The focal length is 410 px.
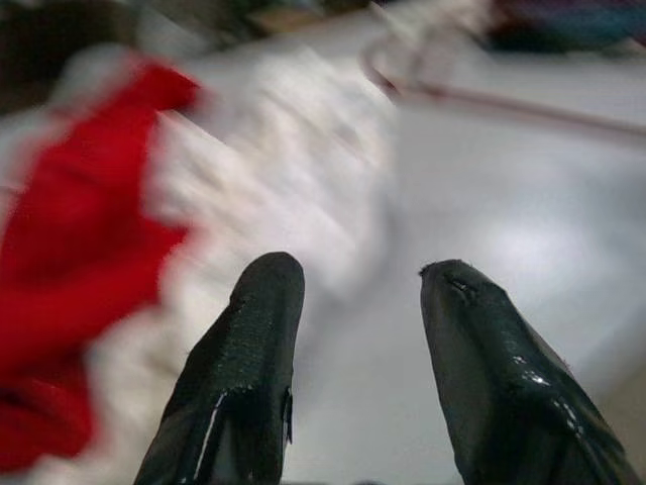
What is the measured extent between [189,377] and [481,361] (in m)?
0.04

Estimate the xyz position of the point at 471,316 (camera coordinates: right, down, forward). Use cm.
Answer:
(2.5, 1.2, 7.1)

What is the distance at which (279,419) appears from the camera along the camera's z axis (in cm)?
6.8

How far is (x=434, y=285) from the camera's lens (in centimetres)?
9.2

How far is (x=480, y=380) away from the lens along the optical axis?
0.211 ft

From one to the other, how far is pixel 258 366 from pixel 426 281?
2.05 inches

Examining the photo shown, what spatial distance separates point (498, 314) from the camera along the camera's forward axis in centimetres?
6.9

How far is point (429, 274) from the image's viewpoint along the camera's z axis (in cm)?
9.7

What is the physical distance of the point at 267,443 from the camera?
0.213ft

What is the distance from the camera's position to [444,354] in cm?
8.2

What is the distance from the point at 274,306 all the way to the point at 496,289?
0.04 m

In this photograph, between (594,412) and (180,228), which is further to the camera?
(180,228)

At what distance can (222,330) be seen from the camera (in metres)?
0.07

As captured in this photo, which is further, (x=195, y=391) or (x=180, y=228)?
(x=180, y=228)

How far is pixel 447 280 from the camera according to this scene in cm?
8.4

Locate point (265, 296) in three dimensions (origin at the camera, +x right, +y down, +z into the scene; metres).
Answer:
(-0.011, 0.010, 0.076)

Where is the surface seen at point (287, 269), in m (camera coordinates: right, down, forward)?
(-0.008, 0.005, 0.089)

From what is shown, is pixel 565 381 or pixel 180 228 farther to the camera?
pixel 180 228

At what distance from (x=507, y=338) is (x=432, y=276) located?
0.03 m

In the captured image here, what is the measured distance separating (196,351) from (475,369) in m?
0.04
